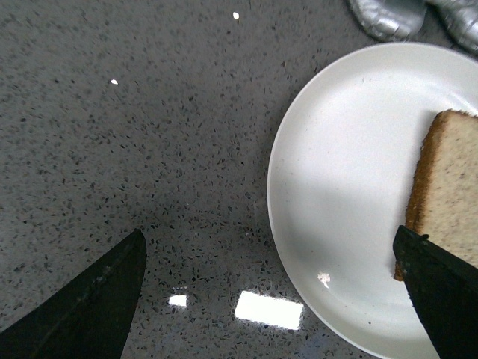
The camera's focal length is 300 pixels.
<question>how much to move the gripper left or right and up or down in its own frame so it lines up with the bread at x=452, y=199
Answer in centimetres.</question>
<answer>11.2 cm right and 2.5 cm down.</answer>
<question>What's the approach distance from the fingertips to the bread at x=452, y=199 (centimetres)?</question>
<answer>6.2 cm.</answer>
